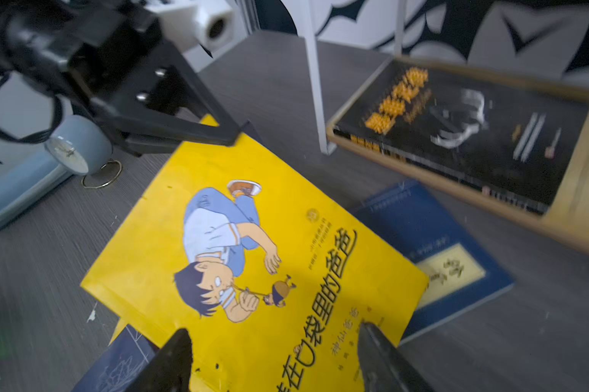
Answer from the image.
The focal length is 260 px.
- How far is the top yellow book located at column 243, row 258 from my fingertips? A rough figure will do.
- 0.08 m
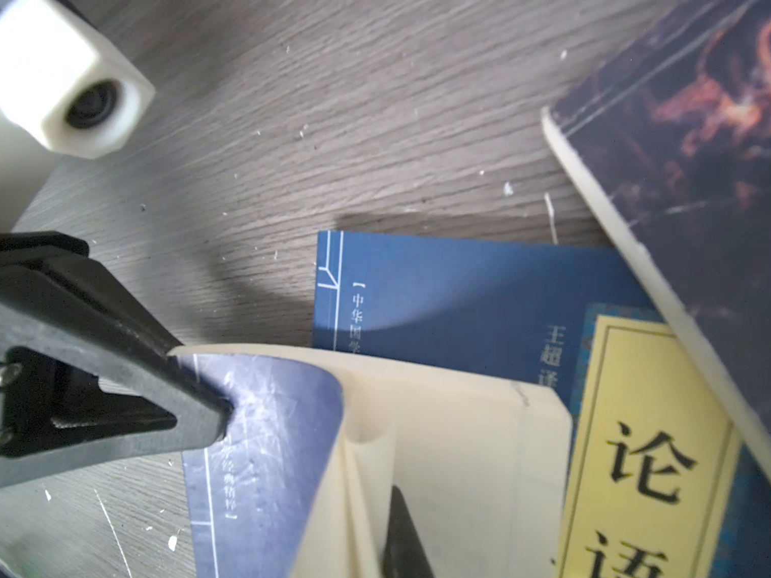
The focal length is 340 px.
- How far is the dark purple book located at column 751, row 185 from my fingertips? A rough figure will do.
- 0.10 m
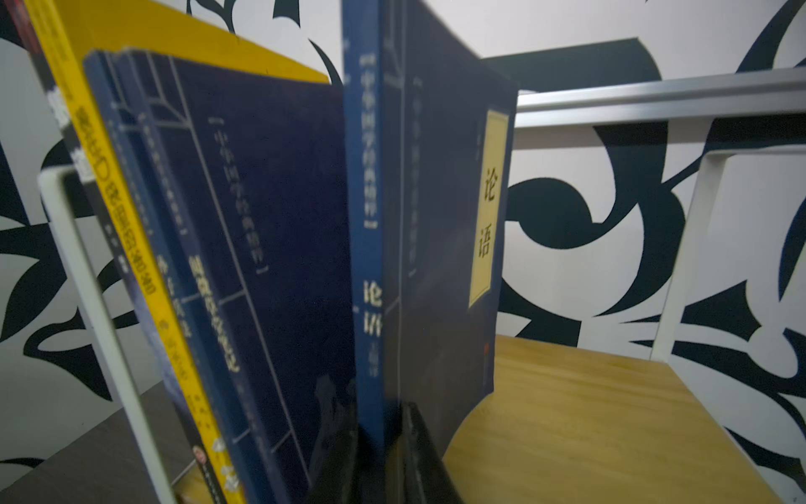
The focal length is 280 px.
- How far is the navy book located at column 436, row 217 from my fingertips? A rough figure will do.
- 0.06 m
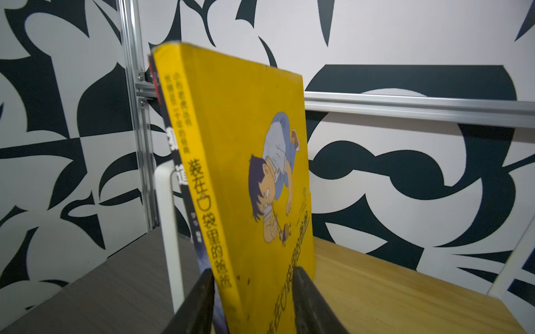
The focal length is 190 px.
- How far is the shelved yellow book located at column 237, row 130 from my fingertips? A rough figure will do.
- 0.07 m
